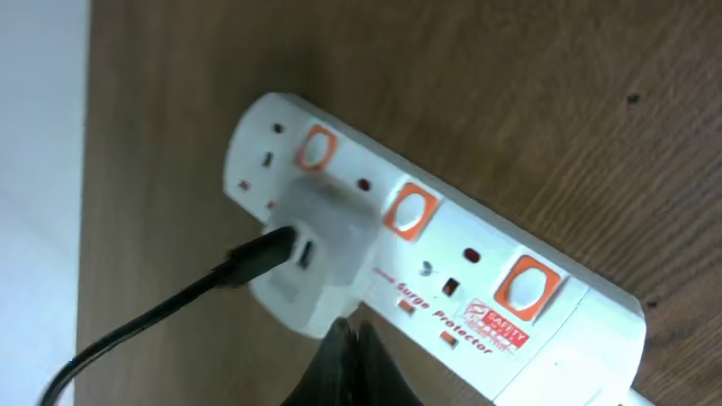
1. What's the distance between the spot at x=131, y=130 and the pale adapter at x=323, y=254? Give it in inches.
roughly 9.8 in
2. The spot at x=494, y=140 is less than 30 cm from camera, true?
Yes
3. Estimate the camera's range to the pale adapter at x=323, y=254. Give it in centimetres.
Depth: 14.4 cm.
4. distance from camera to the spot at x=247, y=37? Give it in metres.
Roughly 0.219 m.
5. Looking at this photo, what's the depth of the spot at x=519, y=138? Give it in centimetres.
The depth is 15.5 cm.
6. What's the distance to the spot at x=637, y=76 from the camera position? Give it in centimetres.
The spot at x=637, y=76 sits about 13.1 cm away.
